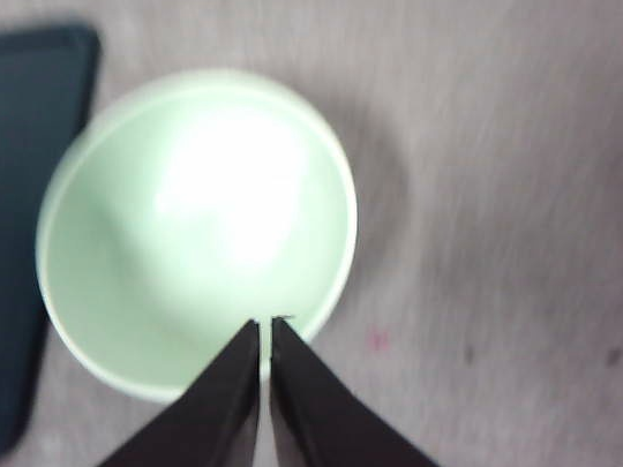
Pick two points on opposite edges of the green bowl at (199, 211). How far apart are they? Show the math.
Real size: about 14.3 cm
Edges: (40, 285), (350, 171)
Size in pixels = sqrt((350 - 40)^2 + (285 - 171)^2) = 330 px
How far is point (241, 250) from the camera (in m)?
0.263
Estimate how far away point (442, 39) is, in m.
0.274
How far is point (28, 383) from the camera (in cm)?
26.3
